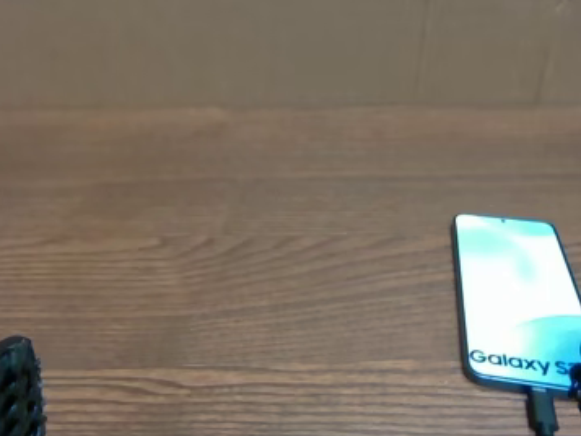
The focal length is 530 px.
Q1. Q: lateral offset of the phone from the end effector's fingertips.
A. 140 millimetres to the right B. 140 millimetres to the left
A1. A. 140 millimetres to the right

Q2. tcp to the phone along the approach axis, how far
A. 332 millimetres B. 189 millimetres C. 583 millimetres
A2. B. 189 millimetres

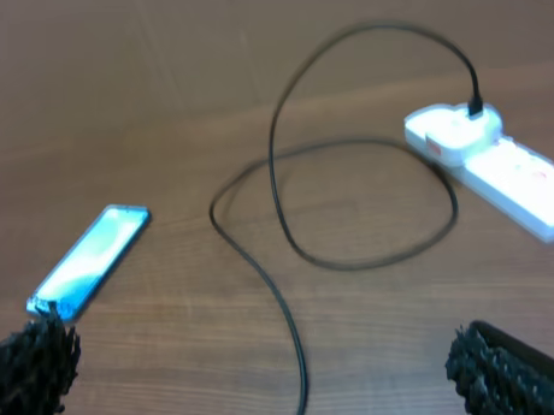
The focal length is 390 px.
Q3. Q: lateral offset of the phone from the end effector's fingertips.
A. 227 millimetres to the right B. 227 millimetres to the left
A3. B. 227 millimetres to the left

Q4. tcp to the phone along the approach axis, how far
A. 126 millimetres B. 270 millimetres
A4. B. 270 millimetres

